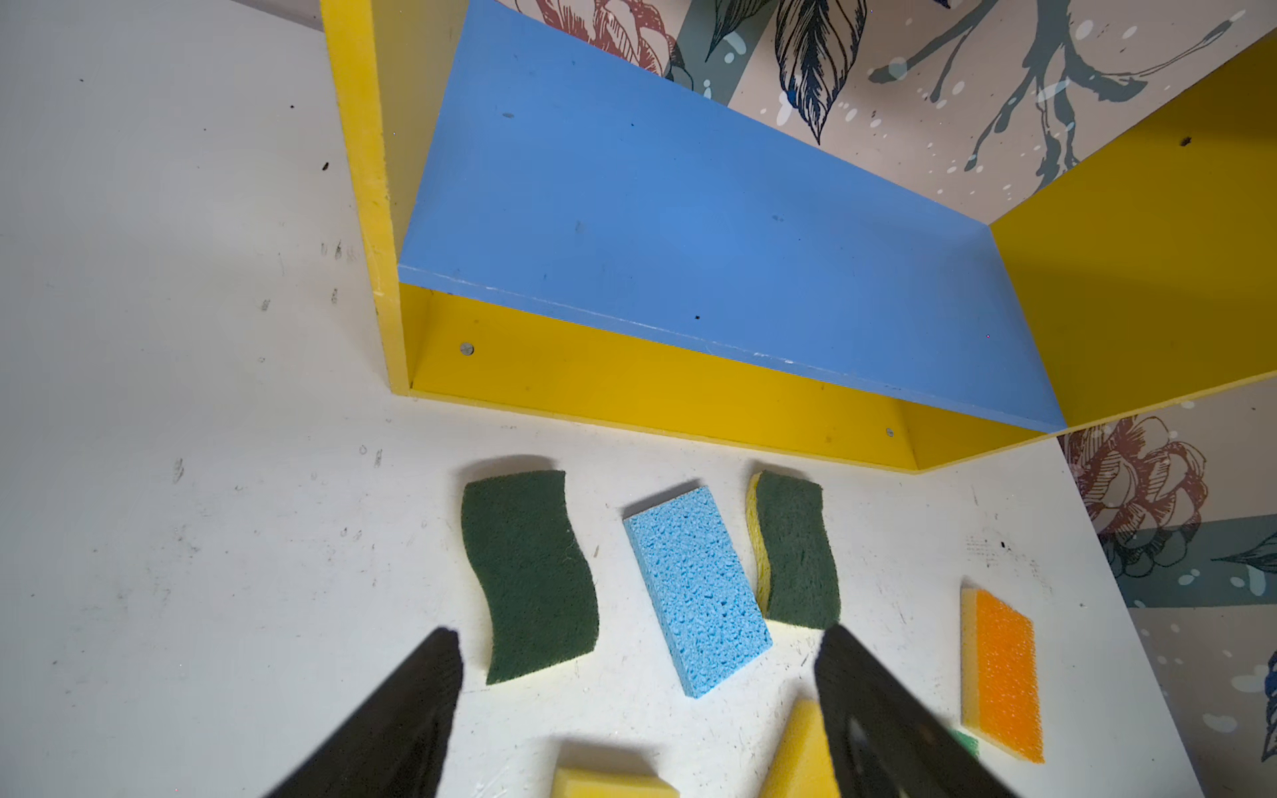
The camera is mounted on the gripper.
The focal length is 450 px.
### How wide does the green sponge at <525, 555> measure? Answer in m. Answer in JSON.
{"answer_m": 0.066}

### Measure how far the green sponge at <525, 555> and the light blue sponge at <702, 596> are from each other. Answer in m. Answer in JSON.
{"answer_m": 0.134}

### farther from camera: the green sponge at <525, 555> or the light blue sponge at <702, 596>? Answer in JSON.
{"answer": "light blue sponge"}

